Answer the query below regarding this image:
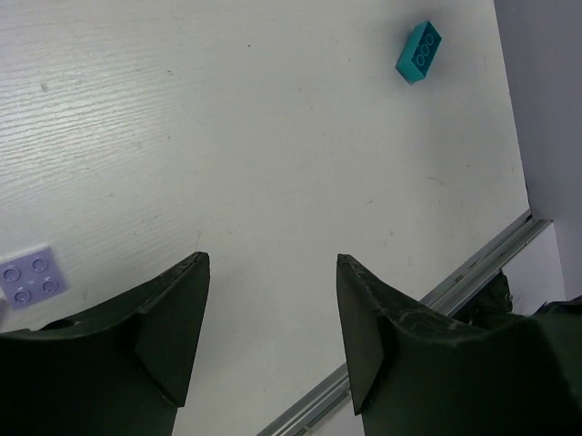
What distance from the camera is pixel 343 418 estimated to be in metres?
0.404

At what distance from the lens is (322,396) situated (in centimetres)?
39.5

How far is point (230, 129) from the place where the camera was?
12.61 inches

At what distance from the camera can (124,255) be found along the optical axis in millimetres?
279

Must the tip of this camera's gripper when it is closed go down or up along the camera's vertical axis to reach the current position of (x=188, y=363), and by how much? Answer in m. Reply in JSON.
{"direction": "down", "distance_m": 0.032}

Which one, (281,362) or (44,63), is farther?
(281,362)

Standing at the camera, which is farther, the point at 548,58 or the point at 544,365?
the point at 548,58

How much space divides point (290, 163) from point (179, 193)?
0.375 ft

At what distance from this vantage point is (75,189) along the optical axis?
25.9cm

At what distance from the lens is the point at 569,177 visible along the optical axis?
23.54 inches

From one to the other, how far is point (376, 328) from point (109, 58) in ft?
0.923

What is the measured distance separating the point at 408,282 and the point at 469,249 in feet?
0.455

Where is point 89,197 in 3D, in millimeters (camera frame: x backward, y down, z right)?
(-264, -18, -145)

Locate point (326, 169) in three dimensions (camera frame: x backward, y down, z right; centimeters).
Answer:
(-37.9, -5.5, 4.5)

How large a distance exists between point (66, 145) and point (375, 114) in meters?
0.313

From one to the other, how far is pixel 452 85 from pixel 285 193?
308 millimetres

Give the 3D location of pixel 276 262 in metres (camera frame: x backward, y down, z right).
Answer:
(-0.353, 0.041, -0.007)

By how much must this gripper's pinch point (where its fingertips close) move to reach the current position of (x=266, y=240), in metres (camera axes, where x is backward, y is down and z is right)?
(-0.196, 0.001, -0.011)

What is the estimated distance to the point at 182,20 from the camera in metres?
0.293

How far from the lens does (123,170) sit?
27.6cm

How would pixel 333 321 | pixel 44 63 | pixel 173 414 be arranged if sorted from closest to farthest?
1. pixel 173 414
2. pixel 44 63
3. pixel 333 321

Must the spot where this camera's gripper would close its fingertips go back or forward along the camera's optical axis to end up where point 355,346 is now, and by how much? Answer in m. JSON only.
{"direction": "back", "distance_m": 0.042}

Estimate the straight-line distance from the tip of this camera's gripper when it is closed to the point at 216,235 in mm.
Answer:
178

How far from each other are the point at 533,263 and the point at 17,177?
28.94 inches

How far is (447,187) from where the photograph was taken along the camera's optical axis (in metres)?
0.491

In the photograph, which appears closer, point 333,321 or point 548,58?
point 333,321

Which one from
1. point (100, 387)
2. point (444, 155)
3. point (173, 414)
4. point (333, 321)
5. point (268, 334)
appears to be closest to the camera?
point (100, 387)
